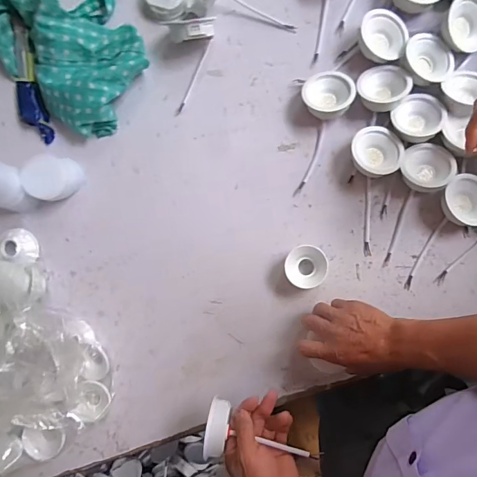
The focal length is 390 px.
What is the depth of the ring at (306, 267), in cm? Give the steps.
Endpoints: (306, 244), (306, 290)
Physical span ≈ 6.2 cm
Span in the image = 290 − 244 = 46 px
Depth = focal length × physical span / span in the image = 390 × 6.2 / 46 = 52.6 cm
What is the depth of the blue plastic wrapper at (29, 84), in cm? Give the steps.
Endpoints: (13, 19), (47, 145)
Physical span ≈ 19.1 cm
Span in the image = √((47 − 13)² + (145 − 19)²) = 131 px
Depth = focal length × physical span / span in the image = 390 × 19.1 / 131 = 56.9 cm
